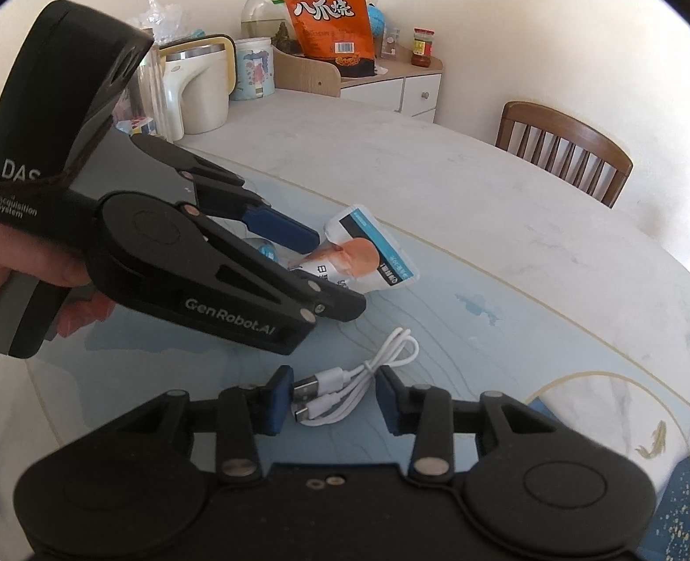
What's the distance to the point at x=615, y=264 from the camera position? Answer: 273 mm
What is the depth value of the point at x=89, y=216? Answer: 76 mm
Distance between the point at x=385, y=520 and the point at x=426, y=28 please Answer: 1218 mm
